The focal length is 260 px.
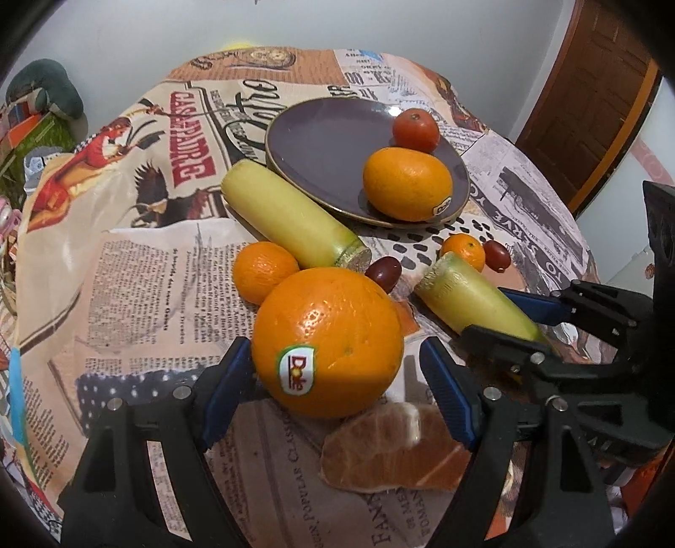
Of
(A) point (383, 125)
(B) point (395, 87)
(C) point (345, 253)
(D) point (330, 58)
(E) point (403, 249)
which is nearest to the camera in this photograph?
(C) point (345, 253)

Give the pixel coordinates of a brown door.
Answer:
(591, 114)

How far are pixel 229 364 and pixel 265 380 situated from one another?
1.6 cm

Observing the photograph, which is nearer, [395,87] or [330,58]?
[395,87]

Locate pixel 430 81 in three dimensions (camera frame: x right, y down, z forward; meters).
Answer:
(0.183, -0.382, 0.393)

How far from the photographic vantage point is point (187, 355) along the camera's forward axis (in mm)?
113

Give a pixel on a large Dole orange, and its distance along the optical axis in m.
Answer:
(327, 342), 0.085 m

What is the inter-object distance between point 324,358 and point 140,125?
33.2cm

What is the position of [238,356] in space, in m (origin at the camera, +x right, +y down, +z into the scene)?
(-0.039, 0.033, 0.092)

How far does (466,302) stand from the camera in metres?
0.128

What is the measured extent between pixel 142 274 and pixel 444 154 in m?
0.286

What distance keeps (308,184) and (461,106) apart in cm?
45.7

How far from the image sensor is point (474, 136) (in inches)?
12.08

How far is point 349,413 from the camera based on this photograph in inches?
3.72

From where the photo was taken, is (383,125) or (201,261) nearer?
(201,261)

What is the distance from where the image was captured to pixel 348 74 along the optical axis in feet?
1.279

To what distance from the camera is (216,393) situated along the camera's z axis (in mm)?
70

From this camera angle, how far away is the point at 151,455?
0.254 feet

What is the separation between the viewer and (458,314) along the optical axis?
0.430 ft
